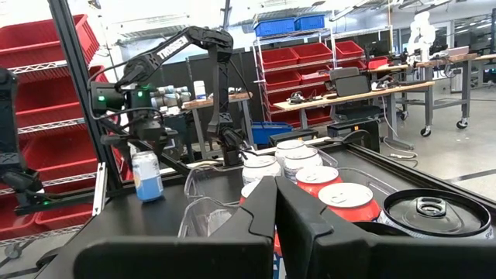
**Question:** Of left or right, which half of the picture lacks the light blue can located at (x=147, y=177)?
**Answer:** right

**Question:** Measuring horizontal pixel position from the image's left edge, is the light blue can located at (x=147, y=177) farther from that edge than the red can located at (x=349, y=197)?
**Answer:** no

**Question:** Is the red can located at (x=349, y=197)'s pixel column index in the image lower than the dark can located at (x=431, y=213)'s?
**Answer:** yes

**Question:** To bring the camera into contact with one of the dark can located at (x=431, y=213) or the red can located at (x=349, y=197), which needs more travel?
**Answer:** the red can

